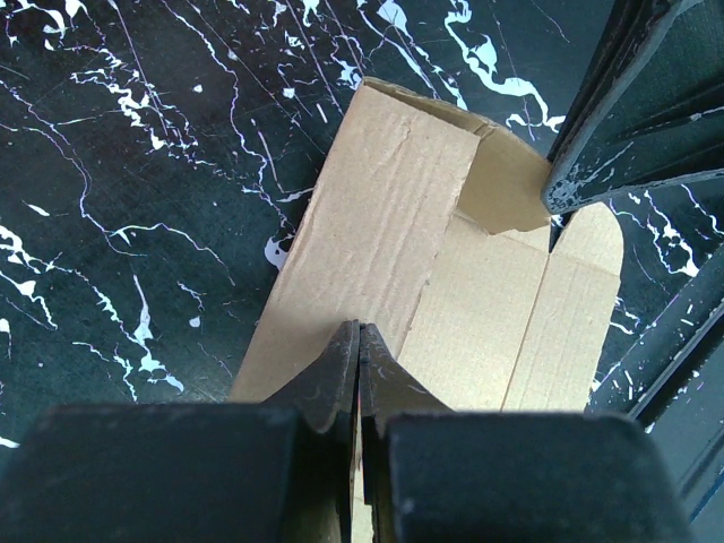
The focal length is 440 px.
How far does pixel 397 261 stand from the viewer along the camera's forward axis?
0.512ft

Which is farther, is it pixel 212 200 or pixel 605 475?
pixel 212 200

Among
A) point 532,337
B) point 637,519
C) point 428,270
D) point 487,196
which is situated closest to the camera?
point 637,519

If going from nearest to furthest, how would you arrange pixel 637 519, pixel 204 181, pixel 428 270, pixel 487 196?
pixel 637 519 < pixel 428 270 < pixel 487 196 < pixel 204 181

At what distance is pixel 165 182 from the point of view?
9.16 inches

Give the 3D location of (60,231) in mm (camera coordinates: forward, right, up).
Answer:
(222, -154, 23)

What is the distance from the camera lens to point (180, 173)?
0.234m

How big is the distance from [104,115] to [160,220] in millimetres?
61

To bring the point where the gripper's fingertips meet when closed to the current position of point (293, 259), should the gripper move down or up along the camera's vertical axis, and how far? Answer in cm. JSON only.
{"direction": "up", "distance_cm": 2.5}

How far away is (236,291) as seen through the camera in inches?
9.33

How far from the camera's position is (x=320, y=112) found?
25.0 centimetres

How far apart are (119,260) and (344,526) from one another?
200 mm

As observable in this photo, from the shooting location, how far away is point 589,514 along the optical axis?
0.029m

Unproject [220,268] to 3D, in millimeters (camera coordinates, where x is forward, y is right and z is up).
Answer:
(236, -77, 4)

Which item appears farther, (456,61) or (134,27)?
(456,61)

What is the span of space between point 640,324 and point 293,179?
9.30 inches

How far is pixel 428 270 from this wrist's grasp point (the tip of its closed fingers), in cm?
3.3

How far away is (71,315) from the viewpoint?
22.2 centimetres

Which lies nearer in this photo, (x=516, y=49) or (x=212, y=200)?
(x=212, y=200)

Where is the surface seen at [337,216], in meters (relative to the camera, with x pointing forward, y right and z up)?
(0.156, -0.009, 0.021)

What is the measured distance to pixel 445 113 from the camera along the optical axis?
16.5 centimetres

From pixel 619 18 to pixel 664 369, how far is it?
9.67 inches

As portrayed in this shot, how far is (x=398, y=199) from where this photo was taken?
0.159m

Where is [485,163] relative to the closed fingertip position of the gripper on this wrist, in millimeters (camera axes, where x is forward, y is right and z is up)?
(38, 54, 67)

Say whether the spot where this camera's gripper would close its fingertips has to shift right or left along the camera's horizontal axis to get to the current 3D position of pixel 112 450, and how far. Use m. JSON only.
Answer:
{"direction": "left", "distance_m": 0.016}

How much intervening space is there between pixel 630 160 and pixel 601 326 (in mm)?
146
